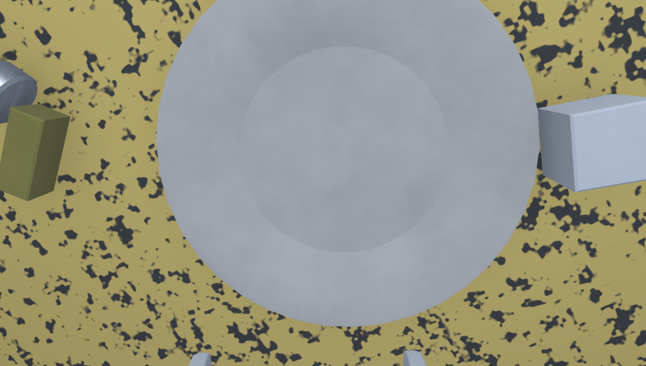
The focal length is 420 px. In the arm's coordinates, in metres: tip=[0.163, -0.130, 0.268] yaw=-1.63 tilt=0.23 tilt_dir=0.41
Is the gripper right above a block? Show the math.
Block: pixel (594, 142)
Where the gripper would land: (335, 184)
Gap right in the picture ≈ 0.143 m
Gap up in the picture ≈ 0.040 m
Picture right, in the arm's axes = (cos(yaw), sin(yaw)) = (cos(-1.63), sin(-1.63)) = (-0.059, -0.998)
Picture up, in the arm's axes = (-sin(yaw), cos(yaw)) = (0.998, -0.059)
Move = gap right · picture right + gap up · picture up = 0.143 · (-0.059, -0.998) + 0.040 · (0.998, -0.059) = (0.031, -0.145) m
Target = tip + move = (0.163, -0.130) + (0.031, -0.145) = (0.194, -0.275) m
Distance to move = √(0.031² + (-0.145)²) = 0.148 m
Lined up (within 0.02 m)? 0.148 ≥ 0.02, so no
